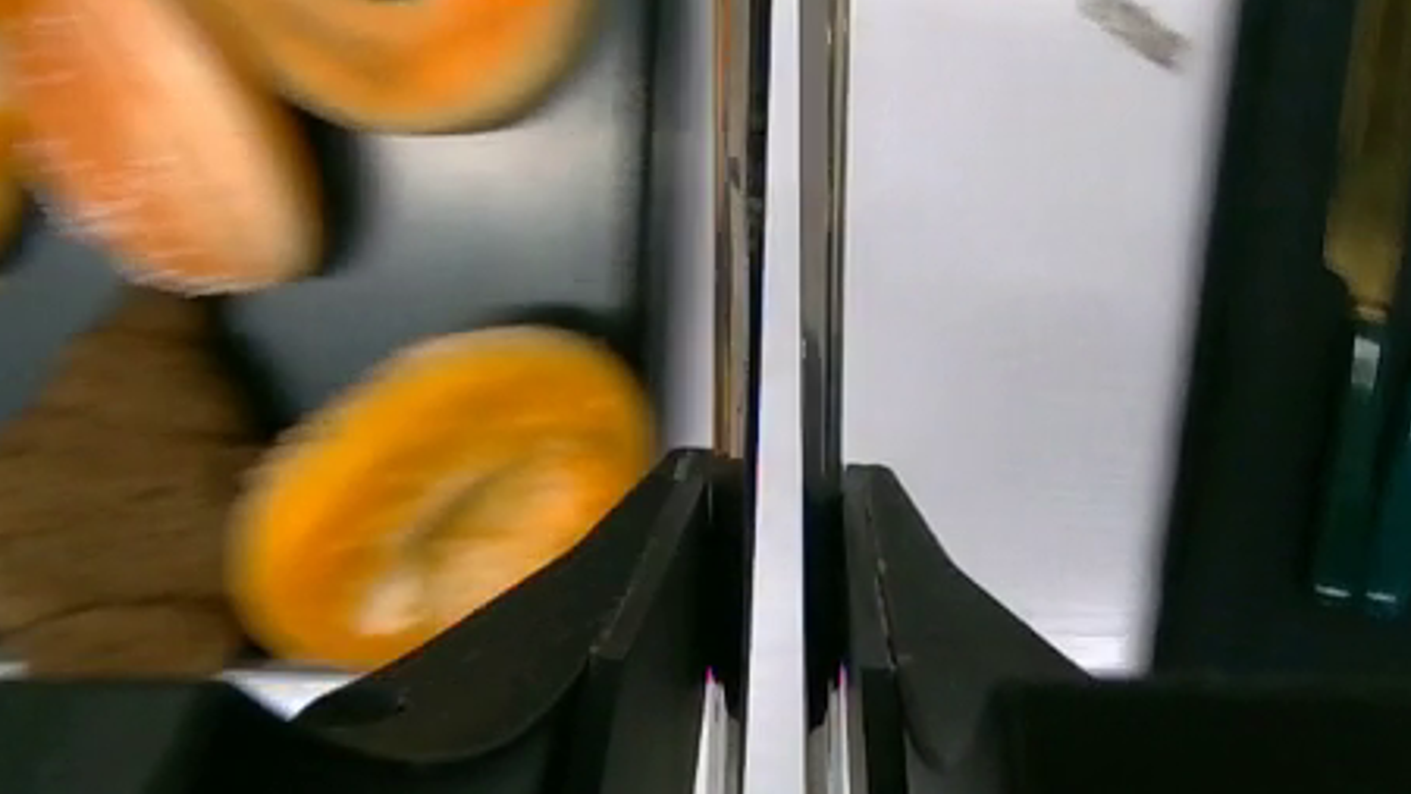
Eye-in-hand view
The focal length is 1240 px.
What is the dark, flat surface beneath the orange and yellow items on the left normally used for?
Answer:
Holding or carrying items
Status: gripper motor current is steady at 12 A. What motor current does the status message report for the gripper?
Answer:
The reported gripper motor current is 12 A.
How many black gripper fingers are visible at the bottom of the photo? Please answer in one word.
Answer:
Two
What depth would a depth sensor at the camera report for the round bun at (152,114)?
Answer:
Somewhere near 0.252 m.
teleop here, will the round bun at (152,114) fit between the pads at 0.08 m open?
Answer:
Yes.
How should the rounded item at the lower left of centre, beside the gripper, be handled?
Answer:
Grasp it gently, without squeezing hard
